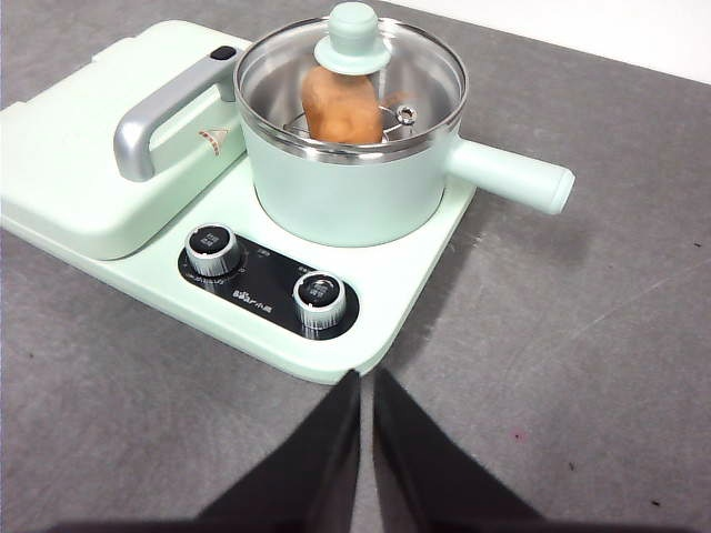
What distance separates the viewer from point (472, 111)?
583 millimetres

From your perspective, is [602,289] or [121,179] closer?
[121,179]

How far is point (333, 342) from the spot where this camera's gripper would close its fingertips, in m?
0.199

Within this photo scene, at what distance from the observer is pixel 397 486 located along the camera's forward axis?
0.088 meters

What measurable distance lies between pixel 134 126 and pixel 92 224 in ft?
0.239

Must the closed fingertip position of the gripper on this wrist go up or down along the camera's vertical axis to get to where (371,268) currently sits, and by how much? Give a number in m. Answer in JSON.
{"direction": "up", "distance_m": 0.027}

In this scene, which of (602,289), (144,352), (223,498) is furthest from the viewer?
(602,289)

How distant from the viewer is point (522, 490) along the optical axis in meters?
0.322

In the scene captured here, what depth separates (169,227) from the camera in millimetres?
379

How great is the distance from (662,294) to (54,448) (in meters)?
0.472

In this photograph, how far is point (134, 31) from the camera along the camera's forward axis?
2.211 ft

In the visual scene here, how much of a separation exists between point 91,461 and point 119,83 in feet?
1.013

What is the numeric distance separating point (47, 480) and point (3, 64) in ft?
1.782

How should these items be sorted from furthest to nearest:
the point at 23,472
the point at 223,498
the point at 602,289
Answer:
the point at 602,289 → the point at 23,472 → the point at 223,498

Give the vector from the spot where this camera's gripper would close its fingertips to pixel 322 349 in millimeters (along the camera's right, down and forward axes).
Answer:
(-28, 24, 194)

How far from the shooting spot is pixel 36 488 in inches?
12.29

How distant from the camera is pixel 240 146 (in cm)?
42.5

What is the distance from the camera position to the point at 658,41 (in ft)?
2.076

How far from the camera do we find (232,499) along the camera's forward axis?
71mm

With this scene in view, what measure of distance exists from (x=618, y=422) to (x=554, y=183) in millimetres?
174

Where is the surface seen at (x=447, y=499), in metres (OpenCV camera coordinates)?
(0.012, 0.033, 0.070)

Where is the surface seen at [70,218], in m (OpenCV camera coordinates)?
(-0.198, -0.031, 0.339)

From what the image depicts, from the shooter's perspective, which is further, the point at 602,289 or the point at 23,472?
the point at 602,289

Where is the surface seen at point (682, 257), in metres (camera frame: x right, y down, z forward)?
(0.285, -0.007, 0.451)

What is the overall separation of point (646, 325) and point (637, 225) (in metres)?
0.115

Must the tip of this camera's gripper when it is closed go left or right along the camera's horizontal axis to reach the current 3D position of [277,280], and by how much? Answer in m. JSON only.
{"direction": "left", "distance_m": 0.062}

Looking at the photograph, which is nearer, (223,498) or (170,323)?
(223,498)
